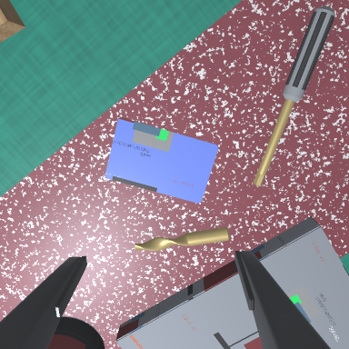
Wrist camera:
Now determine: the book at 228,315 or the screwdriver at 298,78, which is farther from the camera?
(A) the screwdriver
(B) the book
(B)
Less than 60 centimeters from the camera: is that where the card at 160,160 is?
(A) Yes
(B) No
(A)
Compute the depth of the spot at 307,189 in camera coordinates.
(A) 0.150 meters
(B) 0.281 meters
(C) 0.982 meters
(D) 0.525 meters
(B)
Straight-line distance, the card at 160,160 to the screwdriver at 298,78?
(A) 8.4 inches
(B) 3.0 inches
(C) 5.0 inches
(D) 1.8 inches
(C)
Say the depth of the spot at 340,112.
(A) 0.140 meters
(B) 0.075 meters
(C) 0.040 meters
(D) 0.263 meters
(D)
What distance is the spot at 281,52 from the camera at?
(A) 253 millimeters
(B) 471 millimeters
(A)
